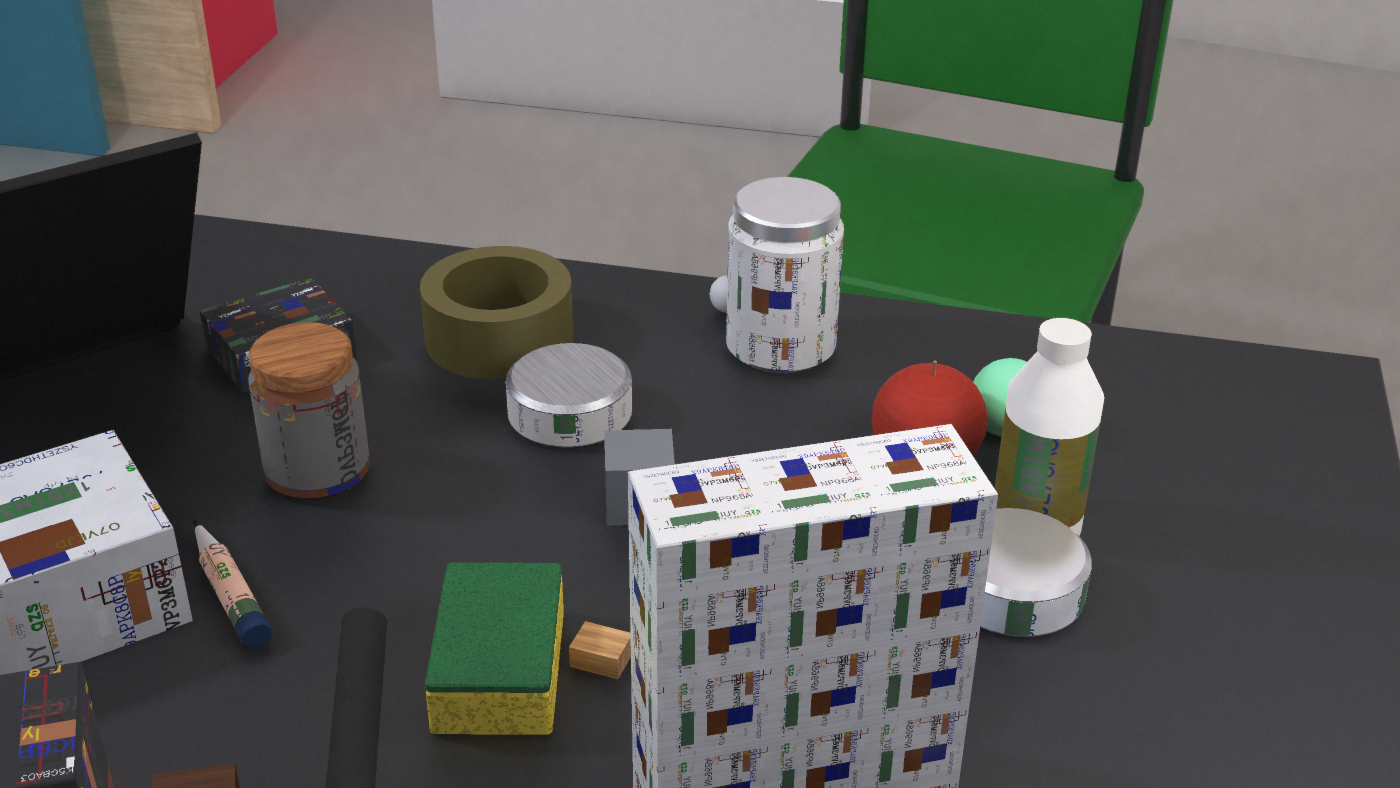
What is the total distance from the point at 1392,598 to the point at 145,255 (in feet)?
2.730

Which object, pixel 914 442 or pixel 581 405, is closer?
pixel 914 442

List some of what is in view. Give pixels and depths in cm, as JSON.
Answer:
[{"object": "block", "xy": [600, 650], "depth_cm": 94.9}, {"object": "jar", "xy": [308, 410], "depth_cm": 103.9}]

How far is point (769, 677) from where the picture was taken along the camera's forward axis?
784 millimetres

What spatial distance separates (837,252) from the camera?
46.19 inches

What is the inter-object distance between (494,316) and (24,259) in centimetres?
30.6

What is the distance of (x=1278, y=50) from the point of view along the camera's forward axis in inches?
147.53

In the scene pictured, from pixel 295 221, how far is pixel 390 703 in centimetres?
225.3

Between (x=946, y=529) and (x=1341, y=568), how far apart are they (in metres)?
0.398

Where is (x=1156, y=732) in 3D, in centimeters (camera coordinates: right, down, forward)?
(24.8, 18.4, 92.1)

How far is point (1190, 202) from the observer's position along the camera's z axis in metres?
3.158

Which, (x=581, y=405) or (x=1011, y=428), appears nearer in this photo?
(x=1011, y=428)

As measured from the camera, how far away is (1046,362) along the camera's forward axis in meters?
0.995

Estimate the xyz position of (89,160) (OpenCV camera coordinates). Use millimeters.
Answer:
(-374, -143, 1038)

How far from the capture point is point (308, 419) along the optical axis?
1.043m

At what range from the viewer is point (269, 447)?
106.3cm

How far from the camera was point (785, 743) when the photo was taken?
811 mm
